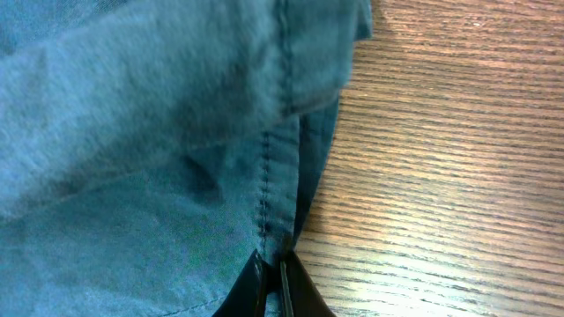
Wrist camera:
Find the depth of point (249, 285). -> That's 2.6 inches.
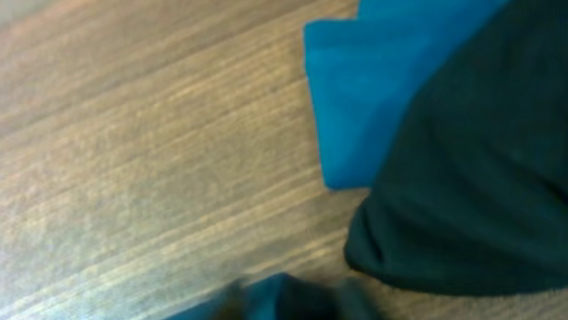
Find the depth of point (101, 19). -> That's 9.3 inches.
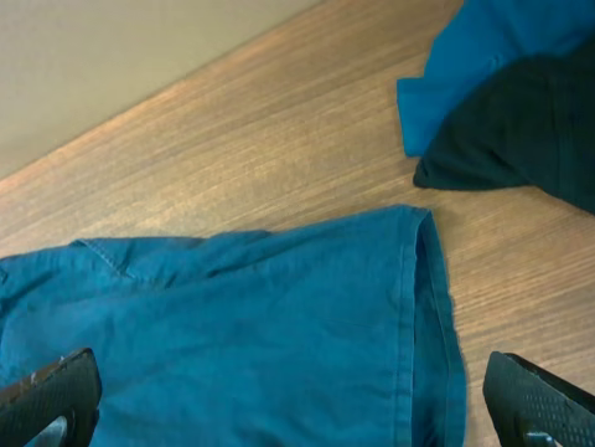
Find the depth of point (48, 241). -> That's 18.2 inches.
